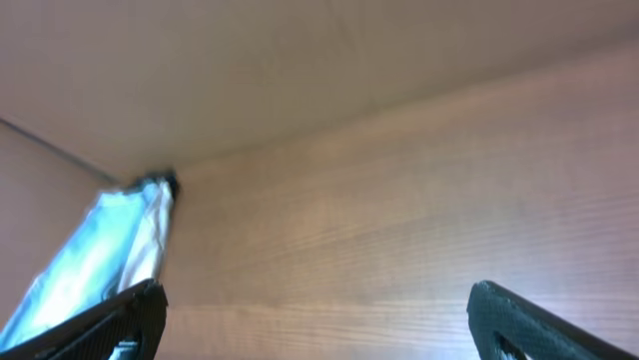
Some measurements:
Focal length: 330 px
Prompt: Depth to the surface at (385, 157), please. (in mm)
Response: About 560 mm

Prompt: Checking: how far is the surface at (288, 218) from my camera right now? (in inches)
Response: About 23 in

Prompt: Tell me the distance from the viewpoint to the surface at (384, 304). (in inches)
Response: About 16 in

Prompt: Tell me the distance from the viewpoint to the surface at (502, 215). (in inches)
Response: About 16 in

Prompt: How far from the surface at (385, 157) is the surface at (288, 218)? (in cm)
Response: About 20 cm

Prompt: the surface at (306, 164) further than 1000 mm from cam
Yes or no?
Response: No

